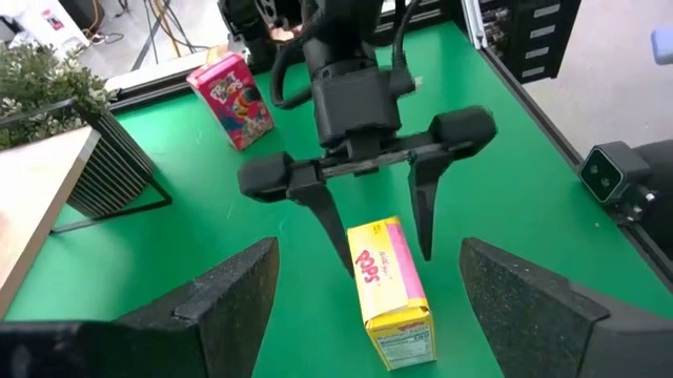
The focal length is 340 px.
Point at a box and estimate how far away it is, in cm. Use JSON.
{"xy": [393, 302], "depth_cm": 20.0}
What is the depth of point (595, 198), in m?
0.348
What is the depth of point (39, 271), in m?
0.460
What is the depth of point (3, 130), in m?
0.375
